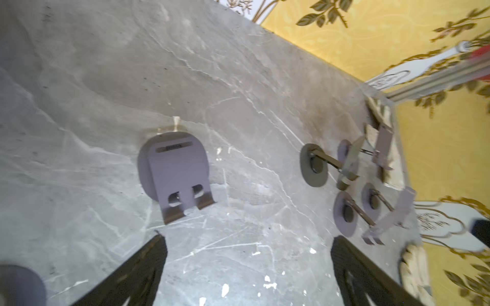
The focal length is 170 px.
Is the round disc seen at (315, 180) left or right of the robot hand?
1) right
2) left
1
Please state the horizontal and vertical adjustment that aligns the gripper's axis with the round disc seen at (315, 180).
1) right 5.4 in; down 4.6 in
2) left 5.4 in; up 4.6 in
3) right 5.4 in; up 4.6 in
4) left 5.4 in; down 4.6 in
1
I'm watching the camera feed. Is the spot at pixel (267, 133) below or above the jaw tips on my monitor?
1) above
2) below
1
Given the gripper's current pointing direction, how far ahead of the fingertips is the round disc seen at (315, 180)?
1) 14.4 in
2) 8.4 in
2
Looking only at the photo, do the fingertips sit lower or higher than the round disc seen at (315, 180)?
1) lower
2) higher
1
